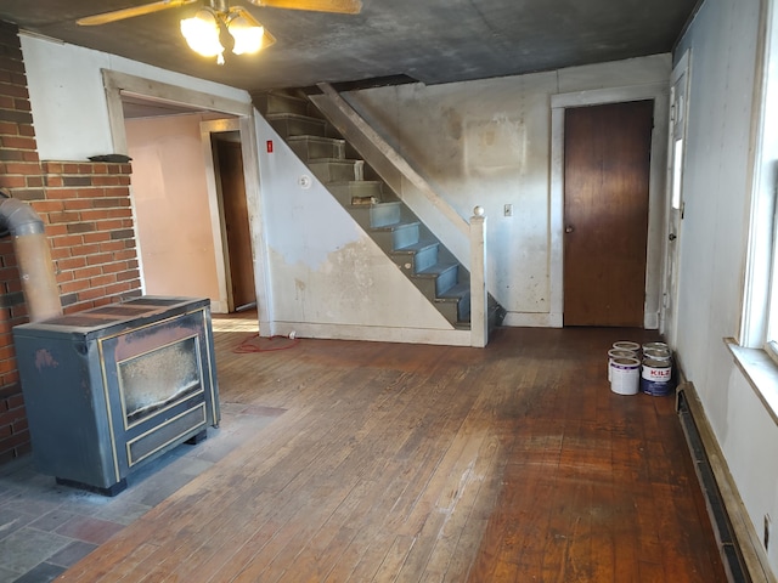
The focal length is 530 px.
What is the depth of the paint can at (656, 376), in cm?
351.8
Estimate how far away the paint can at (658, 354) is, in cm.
363.7
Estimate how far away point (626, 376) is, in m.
3.56
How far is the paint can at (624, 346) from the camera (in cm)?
385.3
